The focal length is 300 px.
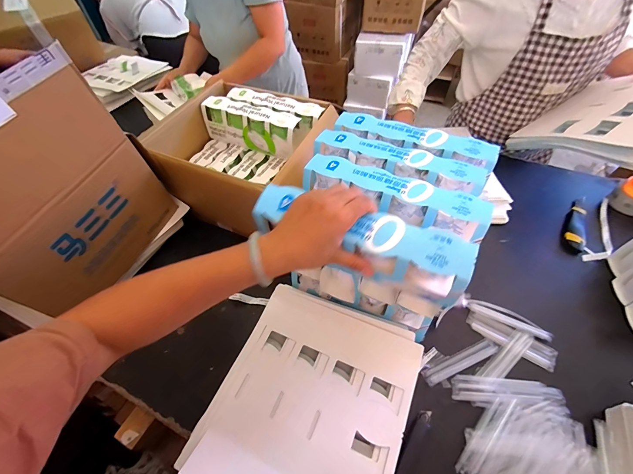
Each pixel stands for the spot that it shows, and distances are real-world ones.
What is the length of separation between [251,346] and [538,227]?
72.7cm

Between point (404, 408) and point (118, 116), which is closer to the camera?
point (404, 408)

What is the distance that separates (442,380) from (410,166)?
1.253 ft

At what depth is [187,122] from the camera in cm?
76.0

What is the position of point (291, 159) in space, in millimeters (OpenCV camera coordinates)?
(-52, -157, 611)

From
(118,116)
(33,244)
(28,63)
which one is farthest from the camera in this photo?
(118,116)

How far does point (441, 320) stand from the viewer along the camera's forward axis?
60.3 cm

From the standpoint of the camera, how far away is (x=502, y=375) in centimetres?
52.9

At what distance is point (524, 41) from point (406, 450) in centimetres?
89.1

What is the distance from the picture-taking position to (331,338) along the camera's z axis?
0.531 metres

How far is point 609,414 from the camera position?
48.7cm

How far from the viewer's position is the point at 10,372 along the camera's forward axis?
230 mm

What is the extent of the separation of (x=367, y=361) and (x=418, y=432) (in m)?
0.138

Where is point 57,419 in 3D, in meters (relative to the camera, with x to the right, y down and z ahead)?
(-0.213, 0.150, 0.242)

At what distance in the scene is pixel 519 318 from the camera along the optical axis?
597mm

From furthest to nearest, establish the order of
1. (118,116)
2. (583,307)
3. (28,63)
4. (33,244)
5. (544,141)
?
(118,116)
(544,141)
(583,307)
(33,244)
(28,63)

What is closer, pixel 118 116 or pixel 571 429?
pixel 571 429

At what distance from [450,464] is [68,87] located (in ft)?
2.688

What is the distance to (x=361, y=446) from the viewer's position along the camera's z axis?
432 mm

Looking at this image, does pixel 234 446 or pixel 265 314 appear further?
pixel 265 314

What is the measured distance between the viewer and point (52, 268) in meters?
0.498

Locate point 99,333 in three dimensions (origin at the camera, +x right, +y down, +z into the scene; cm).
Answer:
(-22.1, 9.9, 30.2)

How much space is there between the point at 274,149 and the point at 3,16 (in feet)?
3.682
